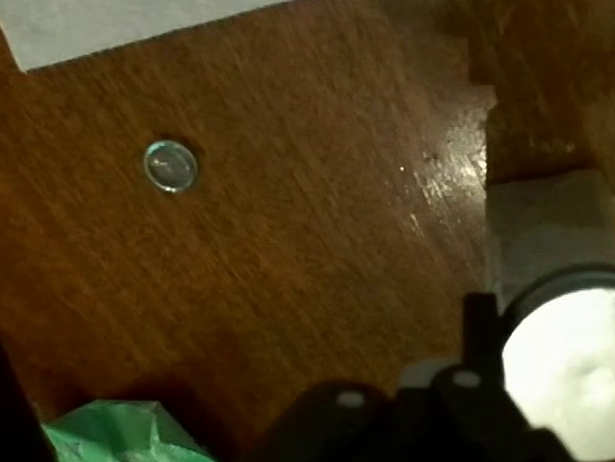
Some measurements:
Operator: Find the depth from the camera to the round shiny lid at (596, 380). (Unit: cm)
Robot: 15.0 centimeters
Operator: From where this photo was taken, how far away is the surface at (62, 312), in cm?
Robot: 32.4 centimeters
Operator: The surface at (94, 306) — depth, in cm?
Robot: 32.0 centimeters
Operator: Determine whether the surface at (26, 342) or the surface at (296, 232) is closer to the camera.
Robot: the surface at (296, 232)
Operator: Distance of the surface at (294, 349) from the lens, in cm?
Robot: 31.0 centimeters
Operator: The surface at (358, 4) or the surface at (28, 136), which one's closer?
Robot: the surface at (358, 4)
